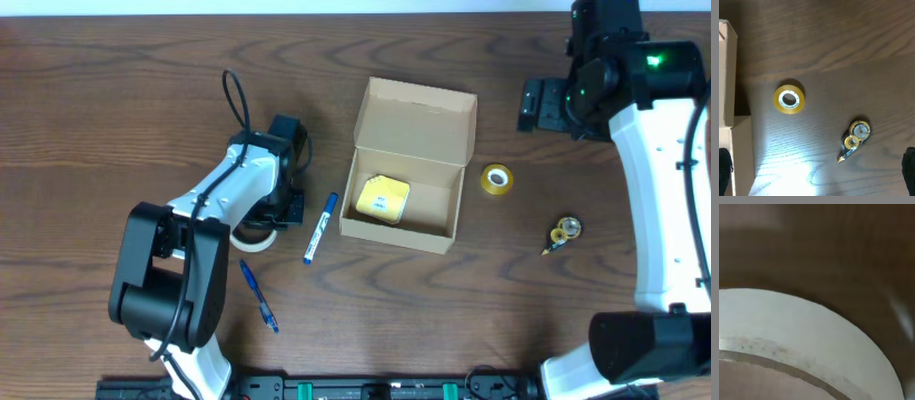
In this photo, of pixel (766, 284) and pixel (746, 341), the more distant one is pixel (766, 284).
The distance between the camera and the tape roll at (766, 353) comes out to 0.067 m.
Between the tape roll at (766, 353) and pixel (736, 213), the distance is 0.039 m.
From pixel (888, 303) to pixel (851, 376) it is 0.025 m.
